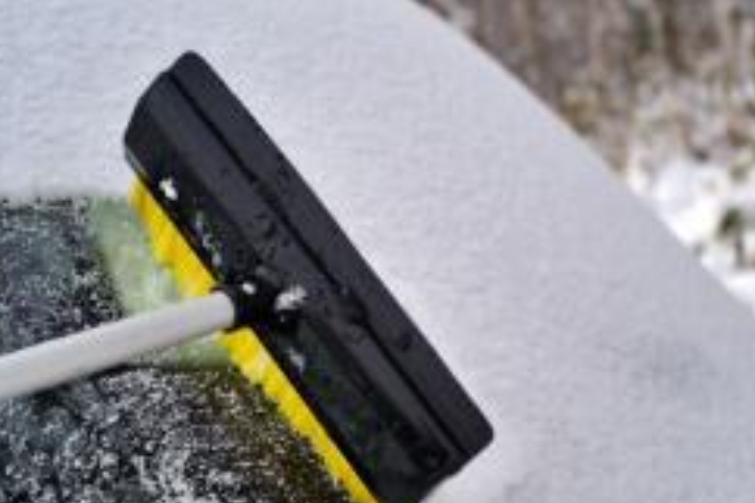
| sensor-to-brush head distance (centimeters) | 73.9 |
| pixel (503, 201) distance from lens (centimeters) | 94.5 |
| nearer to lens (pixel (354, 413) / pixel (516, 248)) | pixel (354, 413) |
